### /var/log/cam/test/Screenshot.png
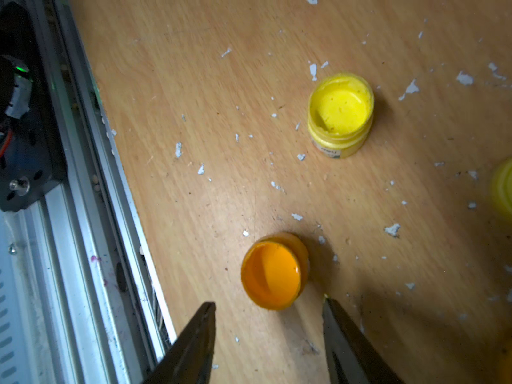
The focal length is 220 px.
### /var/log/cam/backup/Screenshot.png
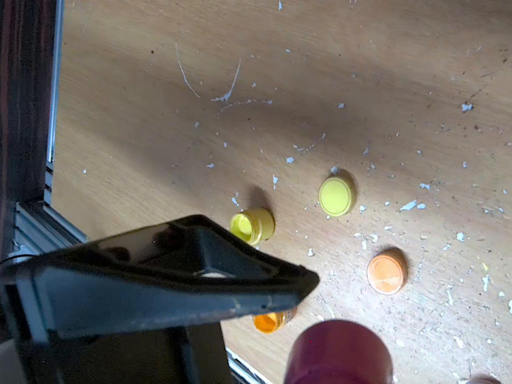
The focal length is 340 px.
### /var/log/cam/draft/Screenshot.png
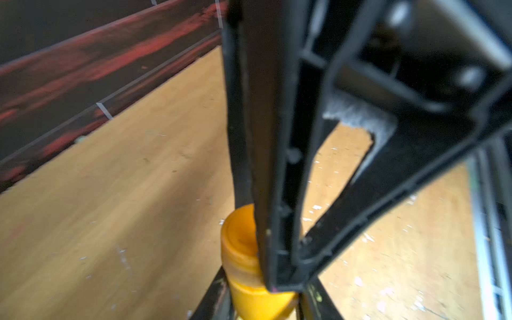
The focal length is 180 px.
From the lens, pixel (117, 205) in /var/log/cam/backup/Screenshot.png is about 52 centimetres away.
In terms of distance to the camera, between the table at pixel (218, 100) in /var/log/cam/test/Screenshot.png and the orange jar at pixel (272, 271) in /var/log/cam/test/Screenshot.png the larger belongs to the table.
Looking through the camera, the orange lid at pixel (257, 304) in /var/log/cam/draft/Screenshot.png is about 7 centimetres away.
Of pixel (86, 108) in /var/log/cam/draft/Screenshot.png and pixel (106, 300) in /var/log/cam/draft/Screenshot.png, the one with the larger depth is pixel (86, 108) in /var/log/cam/draft/Screenshot.png.
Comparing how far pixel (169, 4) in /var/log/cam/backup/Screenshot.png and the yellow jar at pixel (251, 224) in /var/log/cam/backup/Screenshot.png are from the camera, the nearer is the yellow jar at pixel (251, 224) in /var/log/cam/backup/Screenshot.png.
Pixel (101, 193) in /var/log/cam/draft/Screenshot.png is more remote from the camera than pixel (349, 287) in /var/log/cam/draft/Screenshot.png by 9 centimetres.
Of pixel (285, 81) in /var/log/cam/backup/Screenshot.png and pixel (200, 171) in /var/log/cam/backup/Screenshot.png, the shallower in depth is pixel (285, 81) in /var/log/cam/backup/Screenshot.png.
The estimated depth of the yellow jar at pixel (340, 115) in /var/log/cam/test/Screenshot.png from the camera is 10 centimetres.
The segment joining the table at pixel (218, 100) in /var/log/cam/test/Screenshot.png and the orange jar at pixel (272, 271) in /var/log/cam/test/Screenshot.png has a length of 12 centimetres.
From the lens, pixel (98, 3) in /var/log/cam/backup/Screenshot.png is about 50 centimetres away.
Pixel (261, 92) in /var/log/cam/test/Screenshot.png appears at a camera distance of 15 centimetres.
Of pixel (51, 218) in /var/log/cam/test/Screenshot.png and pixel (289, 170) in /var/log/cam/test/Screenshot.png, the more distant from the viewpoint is pixel (51, 218) in /var/log/cam/test/Screenshot.png.
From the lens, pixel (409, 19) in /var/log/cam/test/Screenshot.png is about 12 centimetres away.
